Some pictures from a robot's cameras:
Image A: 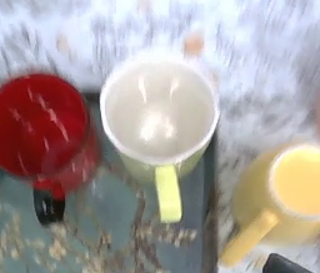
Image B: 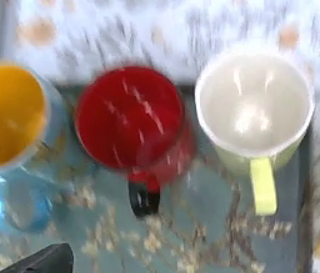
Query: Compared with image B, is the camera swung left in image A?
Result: No.
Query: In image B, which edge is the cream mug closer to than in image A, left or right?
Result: Right.
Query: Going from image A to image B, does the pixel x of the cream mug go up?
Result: Yes.
